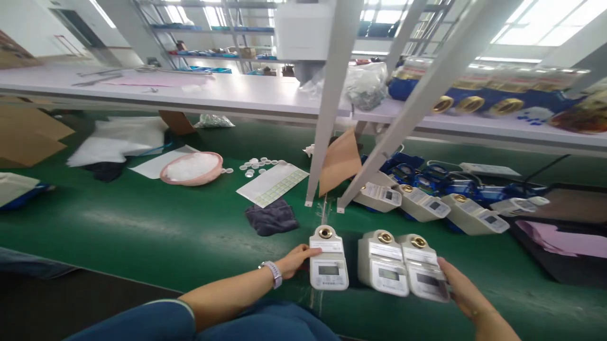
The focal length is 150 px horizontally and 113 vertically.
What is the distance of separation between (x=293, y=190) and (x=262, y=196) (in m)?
0.14

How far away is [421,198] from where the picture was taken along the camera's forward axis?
0.53 meters

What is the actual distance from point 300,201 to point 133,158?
0.99 metres

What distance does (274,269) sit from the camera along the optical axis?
334 millimetres

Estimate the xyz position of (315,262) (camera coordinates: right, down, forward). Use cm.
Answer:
(3.4, 29.0, 35.9)

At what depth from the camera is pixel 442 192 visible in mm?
598

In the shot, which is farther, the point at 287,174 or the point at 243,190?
the point at 287,174

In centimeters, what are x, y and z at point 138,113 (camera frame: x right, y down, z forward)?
(-87.9, -42.4, 79.6)

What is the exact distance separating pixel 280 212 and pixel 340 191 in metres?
0.28

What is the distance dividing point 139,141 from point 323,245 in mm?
1094

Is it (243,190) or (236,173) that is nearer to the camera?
(243,190)

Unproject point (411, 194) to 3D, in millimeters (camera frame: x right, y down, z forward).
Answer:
(401, 107, 536)

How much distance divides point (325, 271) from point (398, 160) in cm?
71.8

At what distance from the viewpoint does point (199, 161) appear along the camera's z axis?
670 millimetres

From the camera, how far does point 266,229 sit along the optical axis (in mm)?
514

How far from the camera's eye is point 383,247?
0.40 m

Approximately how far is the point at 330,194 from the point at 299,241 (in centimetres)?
26.7

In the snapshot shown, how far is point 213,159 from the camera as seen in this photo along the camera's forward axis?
0.68 meters

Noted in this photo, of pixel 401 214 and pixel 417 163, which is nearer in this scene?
pixel 401 214

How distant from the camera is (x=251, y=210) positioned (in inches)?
21.67

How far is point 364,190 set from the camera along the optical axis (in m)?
0.54
